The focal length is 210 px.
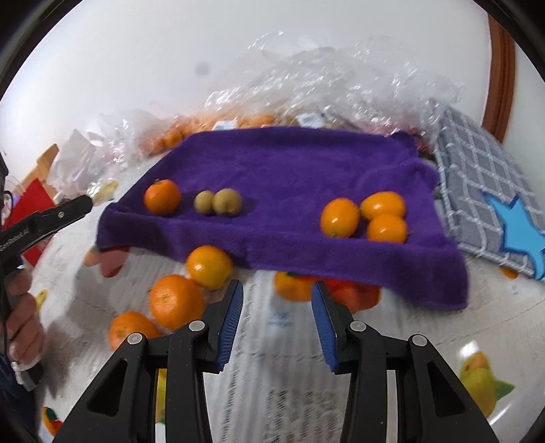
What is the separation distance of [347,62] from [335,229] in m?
0.314

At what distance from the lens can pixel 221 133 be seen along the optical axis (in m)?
0.317

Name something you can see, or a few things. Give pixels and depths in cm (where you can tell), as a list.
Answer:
- mandarin (162,196): 20.6 cm
- purple towel (289,170): 26.1 cm
- blue star (521,228)

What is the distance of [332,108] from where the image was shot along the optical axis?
0.306m

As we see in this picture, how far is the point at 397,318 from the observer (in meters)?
0.121

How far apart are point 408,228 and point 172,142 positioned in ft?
1.421

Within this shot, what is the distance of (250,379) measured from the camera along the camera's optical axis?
4.15 inches

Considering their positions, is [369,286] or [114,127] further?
[114,127]

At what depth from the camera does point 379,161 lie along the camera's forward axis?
0.242m

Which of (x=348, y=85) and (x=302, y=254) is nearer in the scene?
(x=302, y=254)

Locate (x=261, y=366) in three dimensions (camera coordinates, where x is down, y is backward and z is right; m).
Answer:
(0.092, -0.111, -0.007)

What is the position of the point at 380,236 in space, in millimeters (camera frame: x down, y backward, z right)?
(11, -148, 83)

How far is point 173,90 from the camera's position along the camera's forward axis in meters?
0.404

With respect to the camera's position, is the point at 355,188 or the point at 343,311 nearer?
the point at 343,311

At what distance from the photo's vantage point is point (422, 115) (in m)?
0.233

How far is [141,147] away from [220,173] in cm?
21.1

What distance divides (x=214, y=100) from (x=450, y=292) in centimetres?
48.0

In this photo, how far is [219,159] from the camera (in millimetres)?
304
